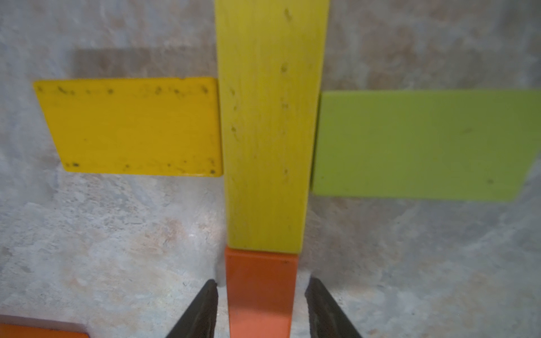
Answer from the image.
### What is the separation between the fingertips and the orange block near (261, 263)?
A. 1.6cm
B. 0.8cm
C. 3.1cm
C. 3.1cm

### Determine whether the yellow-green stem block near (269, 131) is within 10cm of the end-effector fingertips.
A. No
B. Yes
B. Yes

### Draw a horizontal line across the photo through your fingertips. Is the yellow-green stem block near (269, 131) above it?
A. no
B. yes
B. yes

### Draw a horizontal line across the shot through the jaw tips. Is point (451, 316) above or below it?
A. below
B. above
A. below

